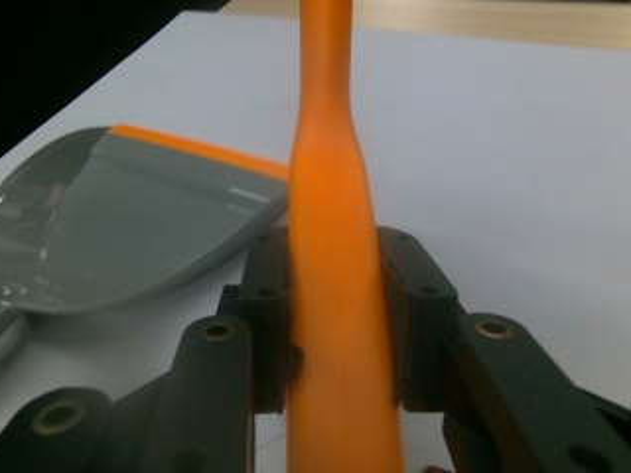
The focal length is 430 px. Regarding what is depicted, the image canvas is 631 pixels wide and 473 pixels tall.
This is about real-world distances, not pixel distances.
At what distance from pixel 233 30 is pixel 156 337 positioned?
306 mm

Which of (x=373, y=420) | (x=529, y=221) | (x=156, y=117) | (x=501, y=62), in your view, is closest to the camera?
(x=373, y=420)

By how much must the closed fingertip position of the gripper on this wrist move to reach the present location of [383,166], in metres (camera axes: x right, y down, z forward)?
(0.036, -0.049, 0.138)

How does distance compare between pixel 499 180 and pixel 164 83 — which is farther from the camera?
pixel 164 83

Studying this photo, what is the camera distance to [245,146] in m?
0.29

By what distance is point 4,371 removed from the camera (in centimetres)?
20.7

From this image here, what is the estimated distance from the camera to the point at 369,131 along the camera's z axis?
273mm

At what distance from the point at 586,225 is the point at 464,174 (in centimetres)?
6.2

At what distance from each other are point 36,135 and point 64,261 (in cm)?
17.0

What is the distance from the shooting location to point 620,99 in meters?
0.25

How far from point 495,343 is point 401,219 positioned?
16.1 cm

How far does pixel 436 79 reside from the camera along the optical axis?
0.29 m

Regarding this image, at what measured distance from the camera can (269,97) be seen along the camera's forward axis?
0.32 m

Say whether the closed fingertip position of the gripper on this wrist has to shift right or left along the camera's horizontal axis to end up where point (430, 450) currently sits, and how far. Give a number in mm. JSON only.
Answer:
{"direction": "right", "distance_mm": 39}

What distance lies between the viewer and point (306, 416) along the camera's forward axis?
75mm

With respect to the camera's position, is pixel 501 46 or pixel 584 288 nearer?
pixel 584 288

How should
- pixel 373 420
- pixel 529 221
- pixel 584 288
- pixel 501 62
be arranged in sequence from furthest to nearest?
pixel 501 62, pixel 529 221, pixel 584 288, pixel 373 420

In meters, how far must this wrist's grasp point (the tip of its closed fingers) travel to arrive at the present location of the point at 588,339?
0.12

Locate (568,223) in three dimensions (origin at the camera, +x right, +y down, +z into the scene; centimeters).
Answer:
(11.8, -0.6, 20.6)

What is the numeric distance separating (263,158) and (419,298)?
0.705 feet

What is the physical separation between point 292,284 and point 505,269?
0.462 ft

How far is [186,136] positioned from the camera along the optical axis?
0.30 meters

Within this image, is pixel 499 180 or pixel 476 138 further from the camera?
pixel 476 138

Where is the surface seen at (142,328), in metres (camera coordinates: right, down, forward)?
(-0.087, 0.046, 0.210)

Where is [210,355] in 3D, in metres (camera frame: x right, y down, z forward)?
(-0.016, 0.018, 0.064)

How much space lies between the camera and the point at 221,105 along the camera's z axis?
1.056ft

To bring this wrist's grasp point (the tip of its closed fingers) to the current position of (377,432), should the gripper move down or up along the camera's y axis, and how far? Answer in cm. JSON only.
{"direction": "down", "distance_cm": 2.5}
